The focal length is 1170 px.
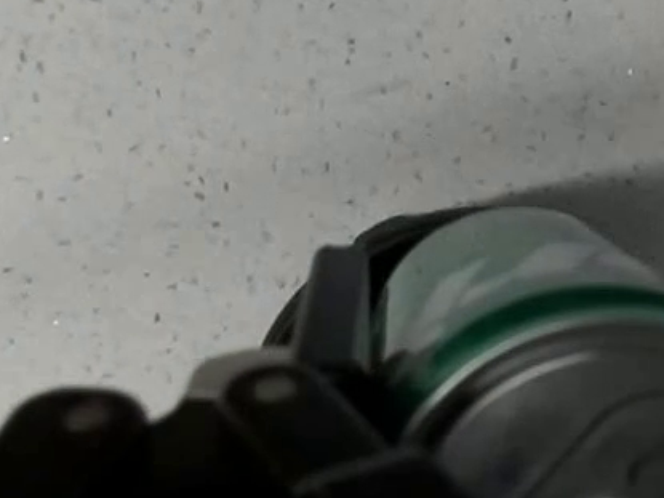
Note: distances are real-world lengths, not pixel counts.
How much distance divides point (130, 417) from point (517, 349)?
46mm

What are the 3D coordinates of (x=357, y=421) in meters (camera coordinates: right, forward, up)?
(0.003, 0.118, -0.017)

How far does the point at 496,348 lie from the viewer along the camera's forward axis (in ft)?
0.456

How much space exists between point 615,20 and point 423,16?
2.21 inches

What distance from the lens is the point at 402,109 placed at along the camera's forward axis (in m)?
0.341

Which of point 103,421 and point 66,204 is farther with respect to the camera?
point 66,204

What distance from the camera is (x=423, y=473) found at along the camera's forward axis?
10.2 cm

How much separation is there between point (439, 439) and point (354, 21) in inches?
8.53

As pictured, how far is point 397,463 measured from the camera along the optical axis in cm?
10.5

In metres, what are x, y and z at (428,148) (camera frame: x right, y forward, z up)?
(0.028, 0.345, 0.030)

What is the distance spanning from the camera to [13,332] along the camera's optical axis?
35.2 centimetres

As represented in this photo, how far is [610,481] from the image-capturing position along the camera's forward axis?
0.134 metres

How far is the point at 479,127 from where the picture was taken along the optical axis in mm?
344

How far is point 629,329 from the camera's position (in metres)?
0.138

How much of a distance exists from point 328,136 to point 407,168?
0.083 feet

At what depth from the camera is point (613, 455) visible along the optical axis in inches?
5.29

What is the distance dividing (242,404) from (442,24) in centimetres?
23.0

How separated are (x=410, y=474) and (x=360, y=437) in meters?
0.013

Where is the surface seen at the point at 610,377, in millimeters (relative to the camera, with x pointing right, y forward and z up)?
(32, 136, -15)

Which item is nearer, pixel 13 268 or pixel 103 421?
pixel 103 421
